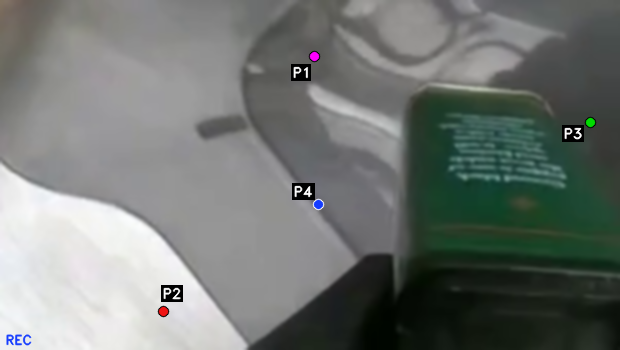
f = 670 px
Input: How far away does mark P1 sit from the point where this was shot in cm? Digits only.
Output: 20.6
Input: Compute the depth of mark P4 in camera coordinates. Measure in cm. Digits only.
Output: 21.4
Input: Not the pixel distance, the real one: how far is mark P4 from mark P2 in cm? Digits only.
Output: 7.3
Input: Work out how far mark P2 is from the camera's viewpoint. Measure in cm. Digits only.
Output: 24.8
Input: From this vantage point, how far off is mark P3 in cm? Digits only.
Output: 17.3
